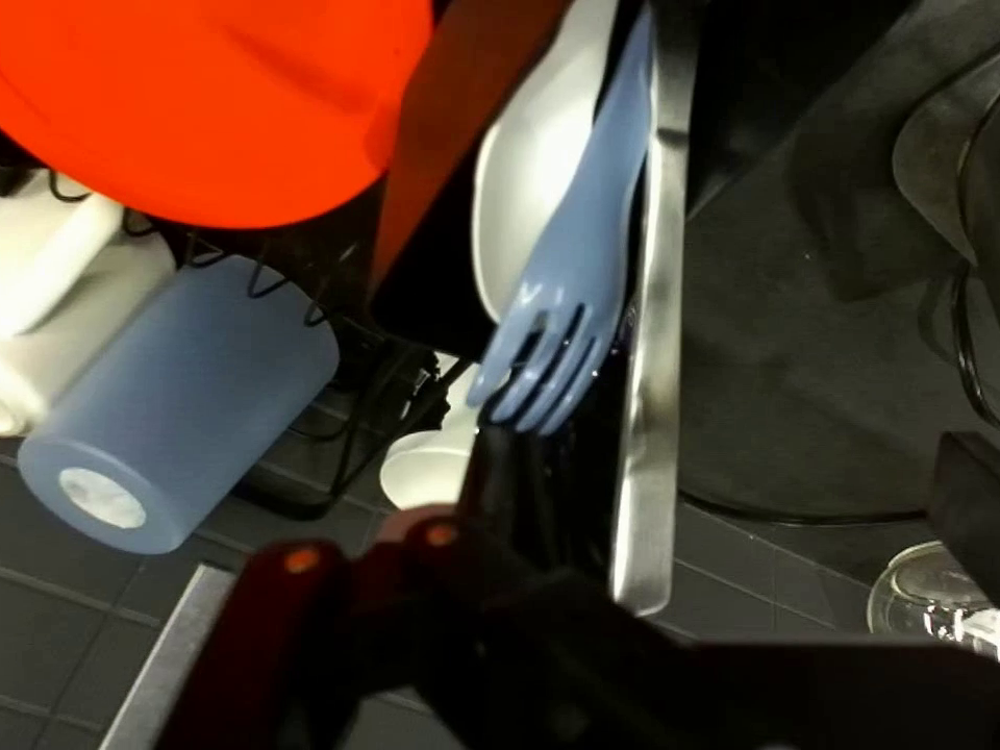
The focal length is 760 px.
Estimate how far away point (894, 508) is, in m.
0.525
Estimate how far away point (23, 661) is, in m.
0.335
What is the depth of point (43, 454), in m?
0.300
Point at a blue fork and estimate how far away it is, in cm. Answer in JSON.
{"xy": [572, 279], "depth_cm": 16.1}
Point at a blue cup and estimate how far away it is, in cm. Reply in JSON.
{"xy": [174, 413], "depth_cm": 31.9}
